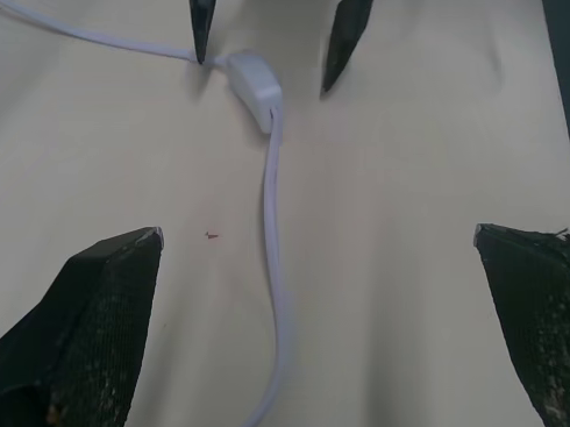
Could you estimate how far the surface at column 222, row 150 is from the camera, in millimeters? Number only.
240
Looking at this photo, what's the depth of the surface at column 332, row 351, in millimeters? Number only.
177
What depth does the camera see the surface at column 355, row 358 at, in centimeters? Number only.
17
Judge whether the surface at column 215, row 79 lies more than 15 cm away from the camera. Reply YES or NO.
YES
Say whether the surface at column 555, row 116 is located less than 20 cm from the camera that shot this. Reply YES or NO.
NO
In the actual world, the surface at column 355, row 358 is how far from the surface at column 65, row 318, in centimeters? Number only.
13
